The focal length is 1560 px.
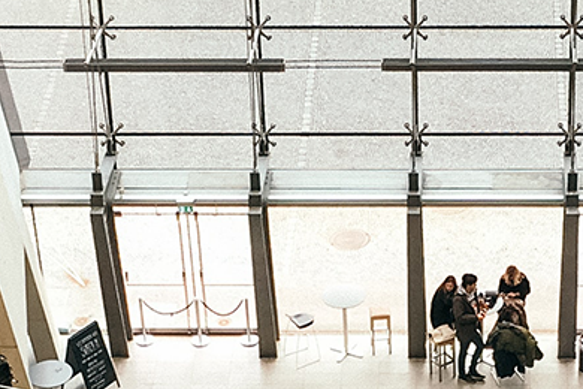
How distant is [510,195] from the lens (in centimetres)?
1844

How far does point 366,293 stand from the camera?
1936 cm

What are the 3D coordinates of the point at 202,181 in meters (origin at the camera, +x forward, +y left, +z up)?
(18.82, 1.07, 0.15)

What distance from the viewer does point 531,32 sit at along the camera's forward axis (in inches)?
700

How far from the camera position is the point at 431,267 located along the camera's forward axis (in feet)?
62.9

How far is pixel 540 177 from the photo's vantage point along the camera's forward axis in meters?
18.5

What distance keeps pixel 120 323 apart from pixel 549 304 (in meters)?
5.30

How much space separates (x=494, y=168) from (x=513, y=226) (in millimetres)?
805

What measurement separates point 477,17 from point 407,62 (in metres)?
0.95

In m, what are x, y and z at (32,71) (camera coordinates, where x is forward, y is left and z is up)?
(18.43, 3.06, 1.46)

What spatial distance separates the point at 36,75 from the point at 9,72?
32cm

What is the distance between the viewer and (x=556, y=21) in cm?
1775

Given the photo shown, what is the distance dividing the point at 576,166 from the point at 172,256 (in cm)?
507

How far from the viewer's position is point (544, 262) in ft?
62.7

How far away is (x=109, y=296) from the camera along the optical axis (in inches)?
756

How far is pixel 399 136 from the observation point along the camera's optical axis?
1852 cm

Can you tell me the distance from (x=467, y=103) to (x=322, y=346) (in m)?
3.54

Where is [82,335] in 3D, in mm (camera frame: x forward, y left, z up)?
(18273, 2427, -1642)
